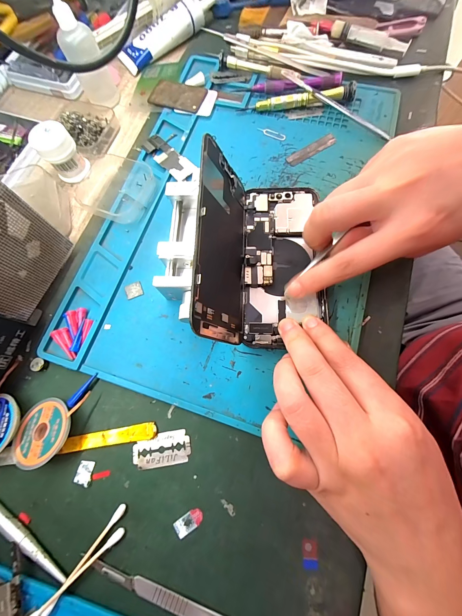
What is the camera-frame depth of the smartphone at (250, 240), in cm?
18.7
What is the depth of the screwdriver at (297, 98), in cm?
26.2
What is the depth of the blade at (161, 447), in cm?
18.3
